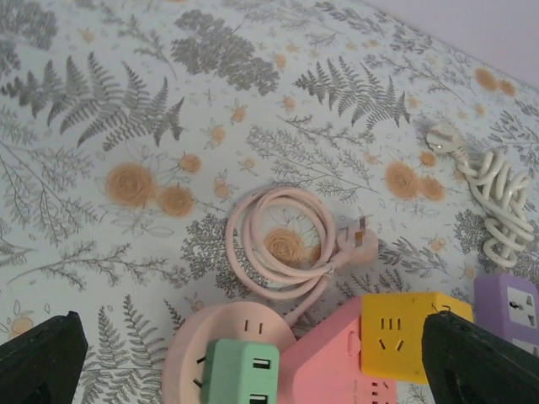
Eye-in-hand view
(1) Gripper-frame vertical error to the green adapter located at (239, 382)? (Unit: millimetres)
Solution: Shift 100 mm down.
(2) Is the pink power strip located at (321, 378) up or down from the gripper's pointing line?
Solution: The gripper should go down.
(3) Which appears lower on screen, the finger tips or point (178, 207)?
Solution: In the picture, the finger tips appear lower than point (178, 207).
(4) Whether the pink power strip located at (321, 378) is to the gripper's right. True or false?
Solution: True
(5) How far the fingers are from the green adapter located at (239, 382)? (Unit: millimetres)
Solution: 119 mm, roughly.
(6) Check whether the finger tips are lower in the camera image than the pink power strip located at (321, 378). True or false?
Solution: False.
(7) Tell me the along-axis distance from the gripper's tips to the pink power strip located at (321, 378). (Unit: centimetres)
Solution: Approximately 10.0 cm.
